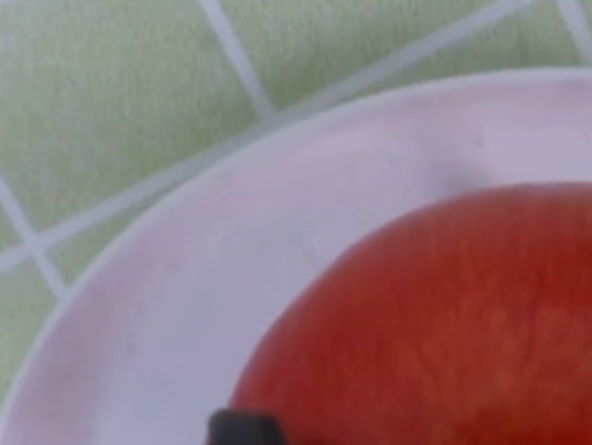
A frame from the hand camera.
Find the distance between the point at (138, 338) and the camera. (in m) Number only.
=> 0.198
Does the gap between the lens and the point at (589, 43) exceed 0.3 meters?
=> No.
Depth reading at the point at (200, 198)? (in m) Number only.
=> 0.177
Does the point at (435, 158) lie beyond 0.087 meters of the camera?
=> Yes.
What's the camera's distance to the point at (299, 210)? (in m) Number only.
=> 0.189
Depth to the point at (564, 146), please. (in m) Number only.
=> 0.181
What is the depth value of the point at (361, 217)? (in m) Number only.
=> 0.190
